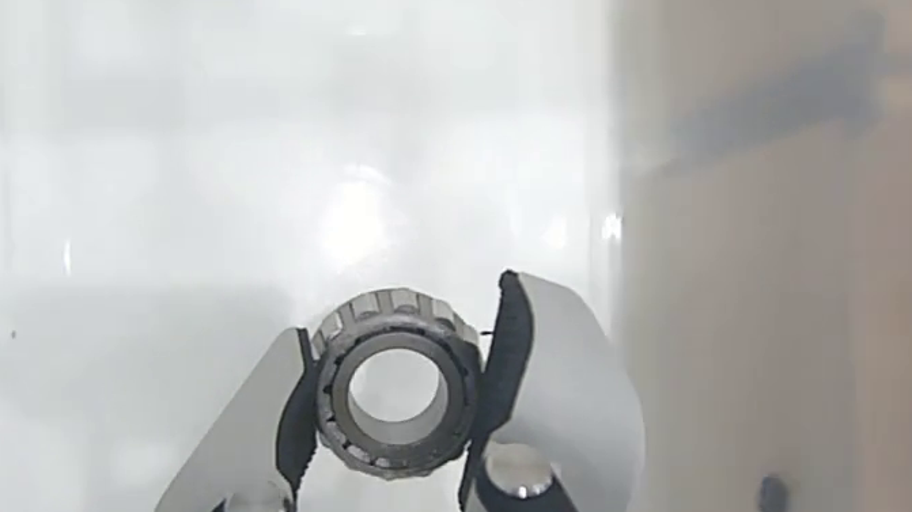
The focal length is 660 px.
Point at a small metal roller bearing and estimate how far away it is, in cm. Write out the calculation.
Location: (390, 319)
Endpoints: (392, 289), (403, 475)
Size in the image = sqrt((403 - 392)**2 + (475 - 289)**2) = 186 px
True size ~ 3.7 cm
Depth = focal length * true size / size in the image = 660 * 3.7 / 186 = 13.1 cm
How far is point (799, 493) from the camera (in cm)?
12.3
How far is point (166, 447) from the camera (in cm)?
16.9
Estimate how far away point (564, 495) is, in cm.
8.7
